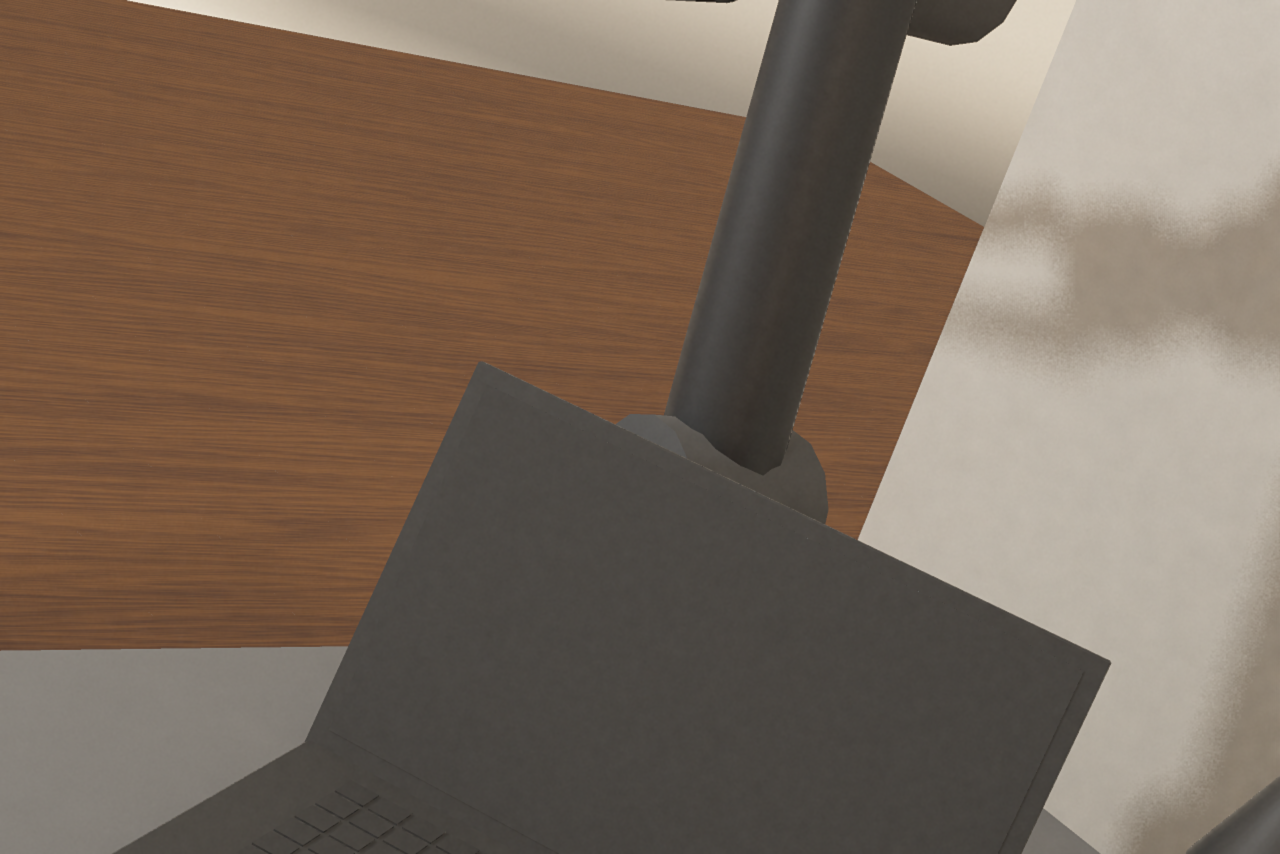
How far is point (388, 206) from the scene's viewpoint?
4743 mm

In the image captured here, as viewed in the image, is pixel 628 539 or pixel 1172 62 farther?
pixel 1172 62

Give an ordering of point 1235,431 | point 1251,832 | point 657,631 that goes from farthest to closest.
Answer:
point 1235,431
point 657,631
point 1251,832

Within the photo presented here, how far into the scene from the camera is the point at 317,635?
2.85 metres

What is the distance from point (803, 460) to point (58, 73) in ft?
12.72

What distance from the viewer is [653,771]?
3.747 feet

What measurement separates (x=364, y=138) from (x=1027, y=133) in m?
3.82

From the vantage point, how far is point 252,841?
1.08m

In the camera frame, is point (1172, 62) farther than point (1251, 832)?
Yes

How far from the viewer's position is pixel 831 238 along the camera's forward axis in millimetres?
1173

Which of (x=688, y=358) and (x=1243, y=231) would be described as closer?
(x=688, y=358)

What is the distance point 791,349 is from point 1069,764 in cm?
39.3

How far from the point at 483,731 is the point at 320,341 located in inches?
107.54

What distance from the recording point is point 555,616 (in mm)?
1161

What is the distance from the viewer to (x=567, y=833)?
115.1 cm

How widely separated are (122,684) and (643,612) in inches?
10.54

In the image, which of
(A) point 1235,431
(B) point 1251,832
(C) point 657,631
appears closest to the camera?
(B) point 1251,832

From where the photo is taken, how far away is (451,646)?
1.17 metres

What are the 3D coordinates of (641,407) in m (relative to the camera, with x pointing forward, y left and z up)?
(4.100, -0.003, 0.033)

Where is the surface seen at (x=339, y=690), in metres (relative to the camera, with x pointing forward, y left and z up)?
(1.188, 0.148, -0.129)

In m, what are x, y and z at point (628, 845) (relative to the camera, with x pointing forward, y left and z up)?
(1.142, 0.005, -0.198)

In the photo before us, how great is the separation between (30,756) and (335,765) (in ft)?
0.48

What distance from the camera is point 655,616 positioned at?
45.19 inches
